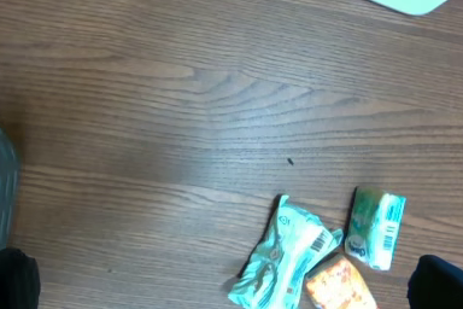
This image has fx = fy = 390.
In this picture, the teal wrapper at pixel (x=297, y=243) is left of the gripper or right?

I'm going with right.

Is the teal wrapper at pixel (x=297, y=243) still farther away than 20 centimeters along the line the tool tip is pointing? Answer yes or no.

Yes

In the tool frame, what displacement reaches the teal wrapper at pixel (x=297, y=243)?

You'd move 7.7 centimeters to the right, 20.1 centimeters down and 23.6 centimeters forward.

